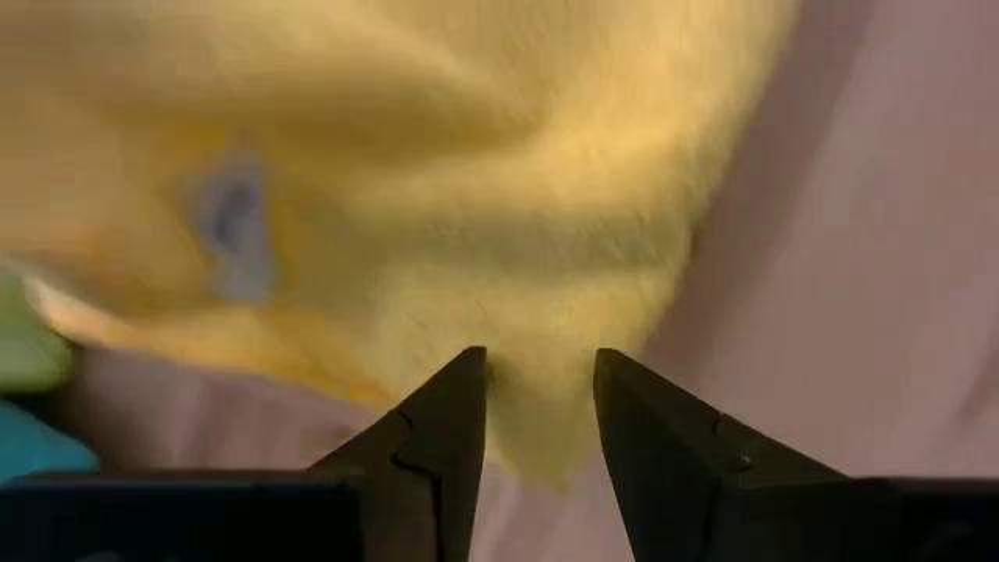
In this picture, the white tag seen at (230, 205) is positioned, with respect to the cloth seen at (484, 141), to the left.
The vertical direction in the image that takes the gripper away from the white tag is down.
